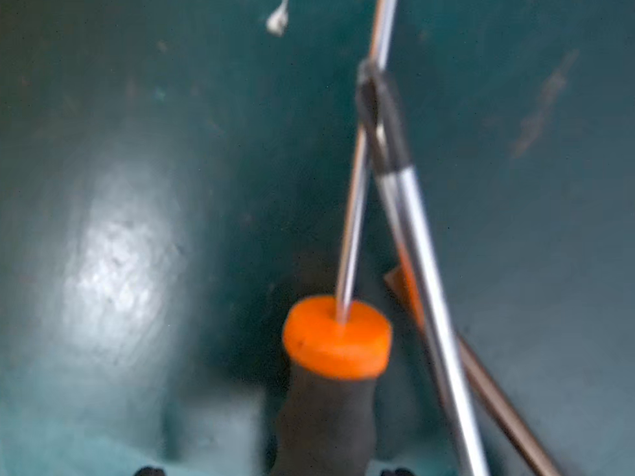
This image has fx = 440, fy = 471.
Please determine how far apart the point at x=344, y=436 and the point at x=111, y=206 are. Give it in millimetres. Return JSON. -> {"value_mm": 60}
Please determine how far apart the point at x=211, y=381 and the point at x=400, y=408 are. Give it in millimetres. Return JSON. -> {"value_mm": 43}
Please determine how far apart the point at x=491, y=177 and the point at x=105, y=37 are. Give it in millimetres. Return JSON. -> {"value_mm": 74}
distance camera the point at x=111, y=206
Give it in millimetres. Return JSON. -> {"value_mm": 79}
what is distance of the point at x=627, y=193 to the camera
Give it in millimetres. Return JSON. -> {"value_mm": 94}
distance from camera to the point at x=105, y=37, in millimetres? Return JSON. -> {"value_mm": 70}
